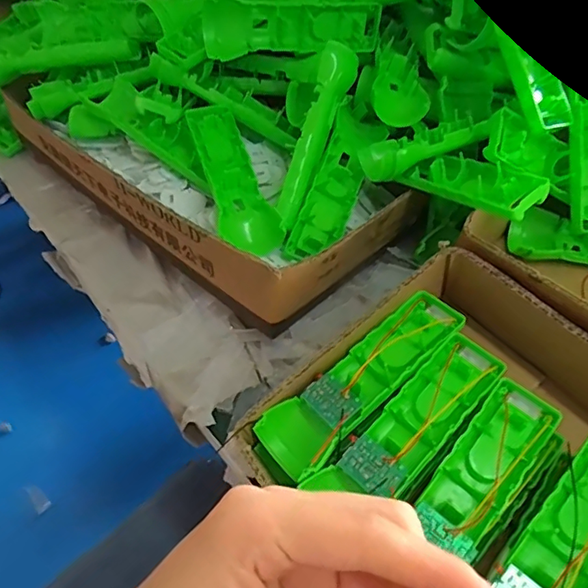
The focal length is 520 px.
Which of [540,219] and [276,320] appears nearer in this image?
[276,320]

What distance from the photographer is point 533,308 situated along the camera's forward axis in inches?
13.79

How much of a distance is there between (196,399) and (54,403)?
1.250 meters

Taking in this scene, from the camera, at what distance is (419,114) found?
1.485ft

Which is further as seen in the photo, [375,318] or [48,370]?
[48,370]

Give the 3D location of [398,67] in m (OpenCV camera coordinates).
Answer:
(0.098, -0.213, 0.488)

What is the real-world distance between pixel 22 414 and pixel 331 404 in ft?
4.526

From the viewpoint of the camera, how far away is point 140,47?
0.533 m

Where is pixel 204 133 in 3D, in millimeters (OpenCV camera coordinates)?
(-81, -145, 468)

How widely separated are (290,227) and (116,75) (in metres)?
0.255

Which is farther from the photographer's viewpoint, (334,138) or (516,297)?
(334,138)

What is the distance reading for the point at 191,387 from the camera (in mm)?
421

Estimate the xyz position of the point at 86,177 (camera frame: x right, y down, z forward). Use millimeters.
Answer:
(-200, -113, 500)

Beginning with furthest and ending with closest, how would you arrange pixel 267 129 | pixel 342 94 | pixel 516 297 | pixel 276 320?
pixel 267 129, pixel 342 94, pixel 276 320, pixel 516 297

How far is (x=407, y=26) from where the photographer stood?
1.739ft

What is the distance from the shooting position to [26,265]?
141.5 cm

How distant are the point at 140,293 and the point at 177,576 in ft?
1.151

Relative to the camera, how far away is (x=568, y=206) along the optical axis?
0.426 m

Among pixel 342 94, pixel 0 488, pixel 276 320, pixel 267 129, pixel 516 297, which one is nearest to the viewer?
pixel 516 297

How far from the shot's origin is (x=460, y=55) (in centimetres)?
46.1

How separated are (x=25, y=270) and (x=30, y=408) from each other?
0.386 meters

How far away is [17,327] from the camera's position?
4.698ft

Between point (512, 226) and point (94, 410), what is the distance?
1366 mm
